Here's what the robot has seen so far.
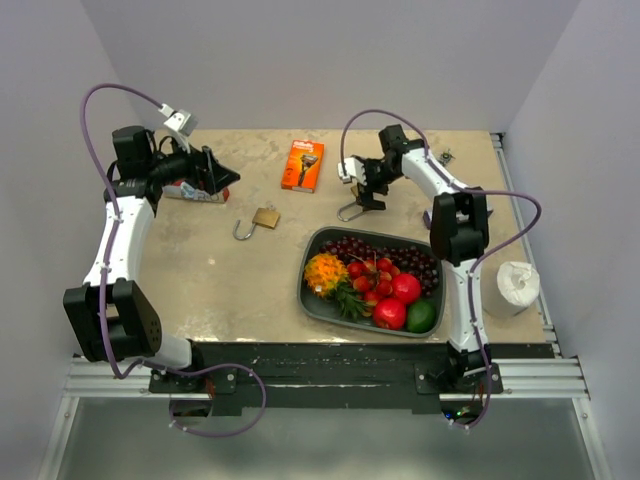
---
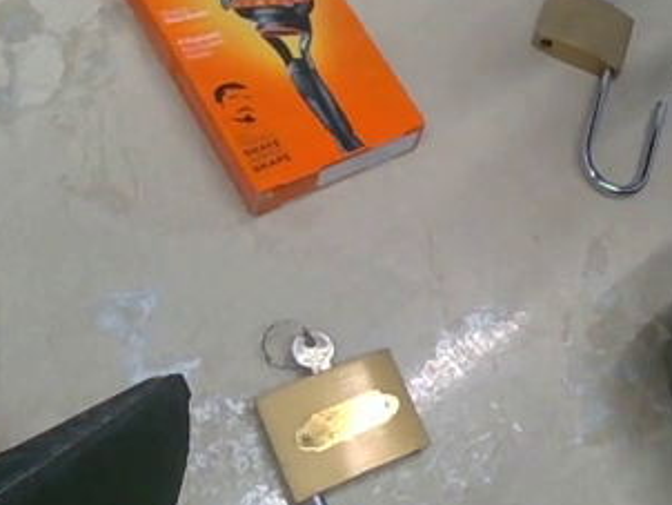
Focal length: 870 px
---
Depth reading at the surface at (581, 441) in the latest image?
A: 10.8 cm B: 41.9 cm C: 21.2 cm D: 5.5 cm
B

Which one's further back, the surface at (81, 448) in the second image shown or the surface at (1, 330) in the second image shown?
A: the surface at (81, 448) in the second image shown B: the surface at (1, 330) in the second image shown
B

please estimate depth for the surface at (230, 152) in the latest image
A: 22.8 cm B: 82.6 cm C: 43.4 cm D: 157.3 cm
C

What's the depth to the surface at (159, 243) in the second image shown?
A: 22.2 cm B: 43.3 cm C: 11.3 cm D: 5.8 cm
B

